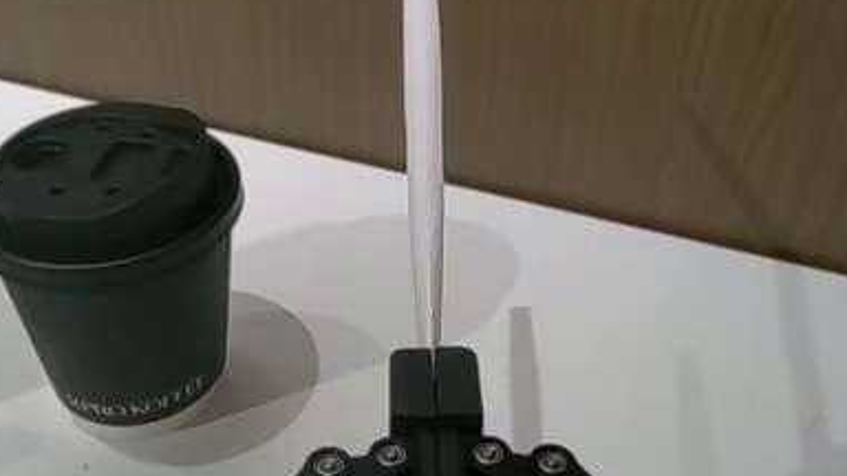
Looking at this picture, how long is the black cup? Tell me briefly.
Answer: Estimated 11.3 centimeters.
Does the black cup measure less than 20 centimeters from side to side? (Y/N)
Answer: Y
